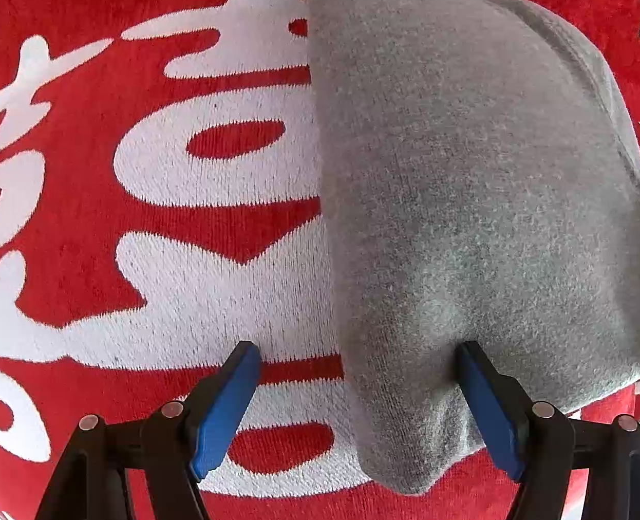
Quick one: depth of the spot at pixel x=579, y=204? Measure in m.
0.116 m
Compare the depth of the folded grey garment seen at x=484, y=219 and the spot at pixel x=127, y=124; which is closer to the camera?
the folded grey garment seen at x=484, y=219
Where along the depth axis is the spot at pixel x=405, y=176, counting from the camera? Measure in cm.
10.9 cm
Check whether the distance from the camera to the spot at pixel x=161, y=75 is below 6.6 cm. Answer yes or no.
no
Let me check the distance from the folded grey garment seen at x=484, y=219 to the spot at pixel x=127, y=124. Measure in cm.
17.9 cm
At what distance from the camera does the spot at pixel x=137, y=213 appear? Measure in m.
0.131 m
